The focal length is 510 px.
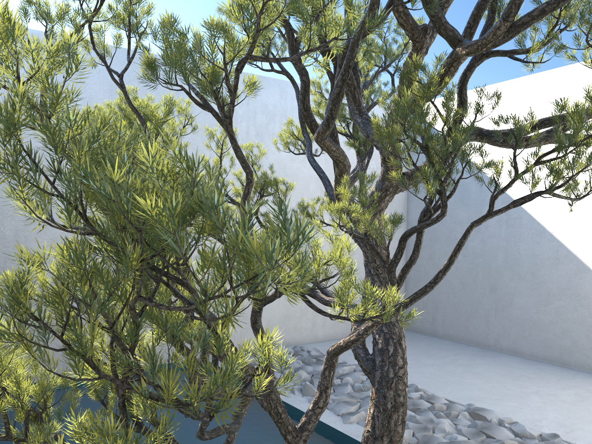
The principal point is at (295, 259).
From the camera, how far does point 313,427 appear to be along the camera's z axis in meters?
1.88

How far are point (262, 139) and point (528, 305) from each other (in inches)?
122

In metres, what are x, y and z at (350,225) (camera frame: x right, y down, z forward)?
(0.18, -0.11, 1.64)

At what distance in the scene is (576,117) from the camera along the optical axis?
1.38m

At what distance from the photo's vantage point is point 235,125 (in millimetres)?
4930

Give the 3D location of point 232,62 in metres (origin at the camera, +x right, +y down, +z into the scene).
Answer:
(-0.13, -0.40, 1.04)

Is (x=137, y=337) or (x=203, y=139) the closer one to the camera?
(x=137, y=337)

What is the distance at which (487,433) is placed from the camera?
3.10m

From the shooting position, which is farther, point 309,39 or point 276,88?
point 276,88

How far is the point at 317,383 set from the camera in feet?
13.3

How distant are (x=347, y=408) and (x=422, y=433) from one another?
1.91 feet

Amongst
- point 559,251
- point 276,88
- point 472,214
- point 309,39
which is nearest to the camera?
point 309,39

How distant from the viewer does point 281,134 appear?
2.69 meters

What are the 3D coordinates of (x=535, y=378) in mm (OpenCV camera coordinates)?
(2032, 1016, 4336)

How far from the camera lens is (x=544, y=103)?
15.8 feet

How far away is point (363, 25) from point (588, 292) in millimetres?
4158

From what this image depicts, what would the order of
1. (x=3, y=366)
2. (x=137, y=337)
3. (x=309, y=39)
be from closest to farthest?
(x=137, y=337), (x=309, y=39), (x=3, y=366)

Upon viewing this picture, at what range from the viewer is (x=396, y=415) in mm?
2066

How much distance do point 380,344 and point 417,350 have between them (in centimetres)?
333

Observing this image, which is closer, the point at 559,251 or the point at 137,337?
the point at 137,337

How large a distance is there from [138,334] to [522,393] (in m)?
3.92

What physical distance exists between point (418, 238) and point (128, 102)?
3.20 ft

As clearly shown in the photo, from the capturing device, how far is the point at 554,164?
4.79ft
